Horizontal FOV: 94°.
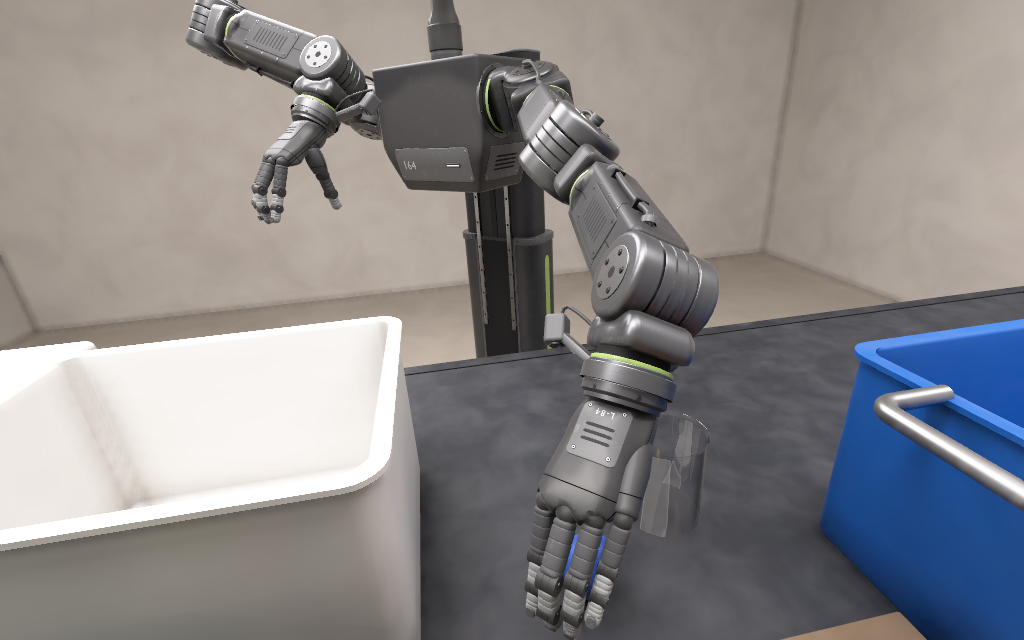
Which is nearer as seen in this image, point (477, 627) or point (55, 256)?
point (477, 627)

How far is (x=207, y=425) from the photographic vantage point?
0.479 metres

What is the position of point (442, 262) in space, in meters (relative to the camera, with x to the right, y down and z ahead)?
(-0.516, -0.427, 3.553)

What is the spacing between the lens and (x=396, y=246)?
3450mm

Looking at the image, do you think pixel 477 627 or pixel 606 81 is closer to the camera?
pixel 477 627

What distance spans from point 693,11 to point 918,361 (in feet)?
12.009

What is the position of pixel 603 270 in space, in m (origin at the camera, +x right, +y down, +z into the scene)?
(0.068, -0.037, 0.354)

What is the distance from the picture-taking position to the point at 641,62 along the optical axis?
3.284 metres

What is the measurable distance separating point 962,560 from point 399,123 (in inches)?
38.69

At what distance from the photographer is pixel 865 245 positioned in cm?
304.8

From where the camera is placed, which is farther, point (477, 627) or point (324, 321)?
point (324, 321)

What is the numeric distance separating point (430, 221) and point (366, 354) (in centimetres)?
306.9

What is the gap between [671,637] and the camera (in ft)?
1.147

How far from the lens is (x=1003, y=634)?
28.5 cm

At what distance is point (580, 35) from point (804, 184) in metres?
1.924

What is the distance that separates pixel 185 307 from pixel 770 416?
3.794 metres

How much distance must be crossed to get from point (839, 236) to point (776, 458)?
340.4cm

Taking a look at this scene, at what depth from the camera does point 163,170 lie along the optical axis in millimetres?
3015

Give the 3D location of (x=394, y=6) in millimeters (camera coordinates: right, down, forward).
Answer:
(-715, -1908, 2913)

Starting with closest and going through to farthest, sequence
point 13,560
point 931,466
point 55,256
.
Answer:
point 13,560, point 931,466, point 55,256

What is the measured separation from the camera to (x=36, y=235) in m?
3.023

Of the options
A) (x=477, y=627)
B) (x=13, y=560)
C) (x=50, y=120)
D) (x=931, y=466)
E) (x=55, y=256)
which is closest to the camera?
(x=13, y=560)

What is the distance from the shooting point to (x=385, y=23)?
9.636 feet
